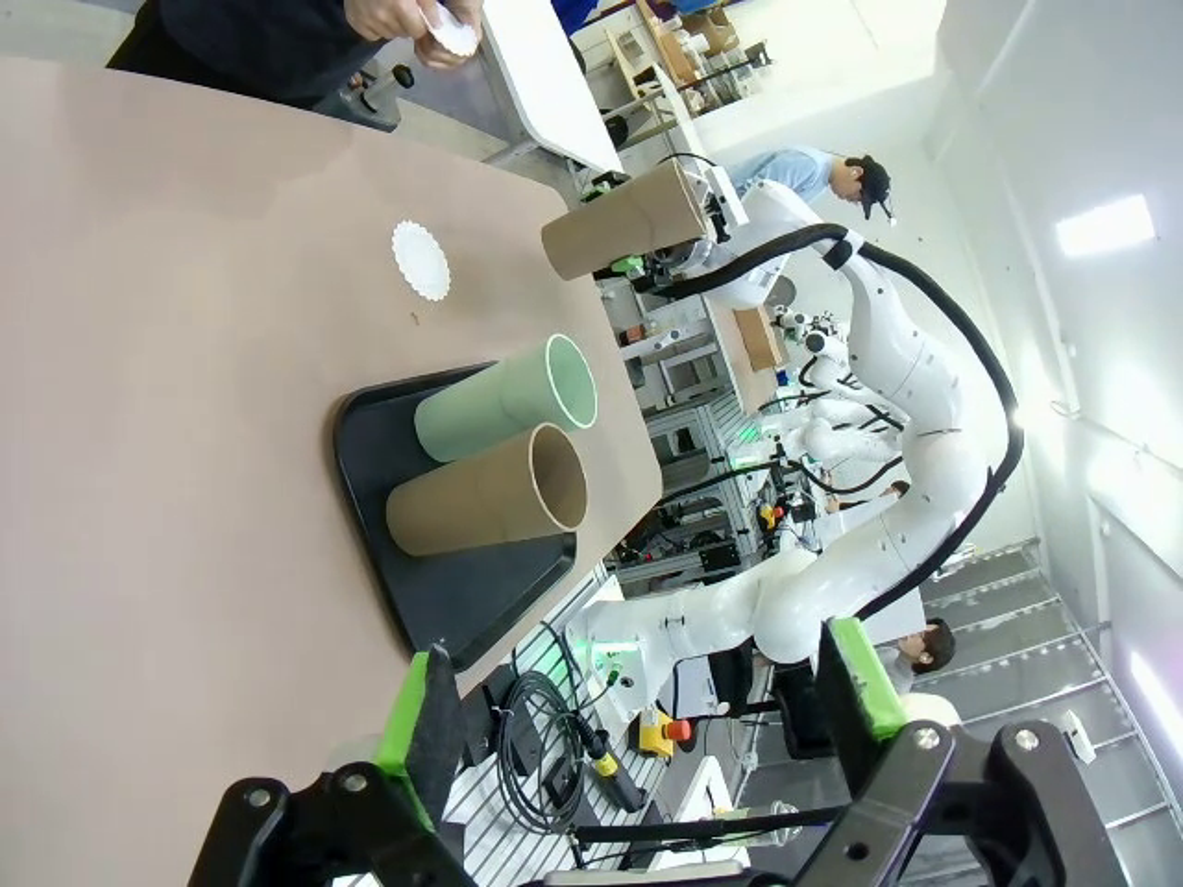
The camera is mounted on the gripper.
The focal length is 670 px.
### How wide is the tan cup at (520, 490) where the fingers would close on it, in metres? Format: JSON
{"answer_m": 0.071}

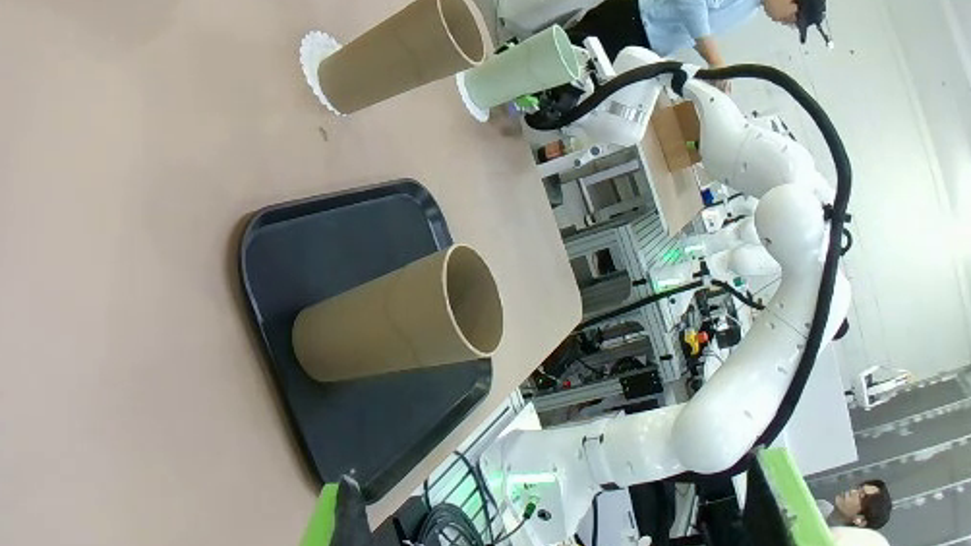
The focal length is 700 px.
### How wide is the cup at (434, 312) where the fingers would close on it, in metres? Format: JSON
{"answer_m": 0.071}

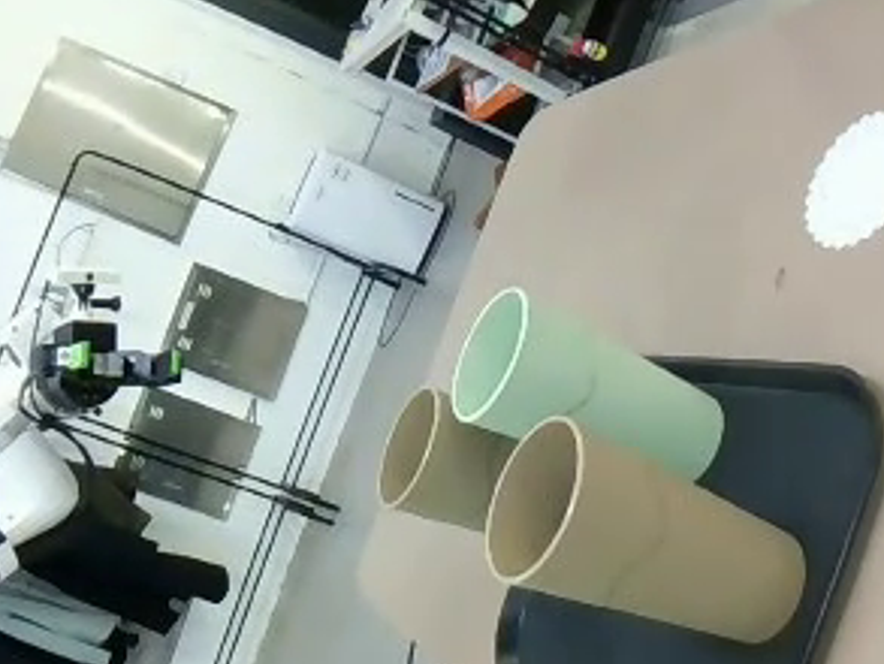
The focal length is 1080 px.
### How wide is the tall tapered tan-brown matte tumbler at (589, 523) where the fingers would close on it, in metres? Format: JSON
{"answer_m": 0.072}

